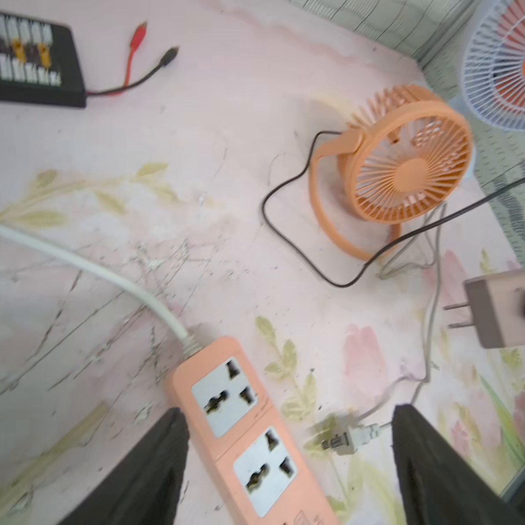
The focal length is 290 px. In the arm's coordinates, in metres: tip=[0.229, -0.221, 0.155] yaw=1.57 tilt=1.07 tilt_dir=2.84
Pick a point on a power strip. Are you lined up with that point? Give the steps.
Power strip: pixel (241, 438)
Spot straight below the gripper: (206, 430)
Gap right in the image ≈ 0.023 m
Gap up in the image ≈ -0.003 m
Image right, in the arm's axes = (cos(yaw), sin(yaw)) = (cos(1.57), sin(1.57)) = (0.001, 1.000)
Image up, in the arm's axes = (-sin(yaw), cos(yaw)) = (-1.000, 0.001)
Move = gap right × image right + gap up × image up = 0.023 × (0.001, 1.000) + (-0.003) × (-1.000, 0.001) = (0.003, 0.023) m
New position = tip + move = (0.229, -0.221) + (0.003, 0.023) = (0.232, -0.198) m
Length of the move = √(0.003² + 0.023²) = 0.023 m
Lined up (within 0.02 m)? 0.023 ≥ 0.02, so no
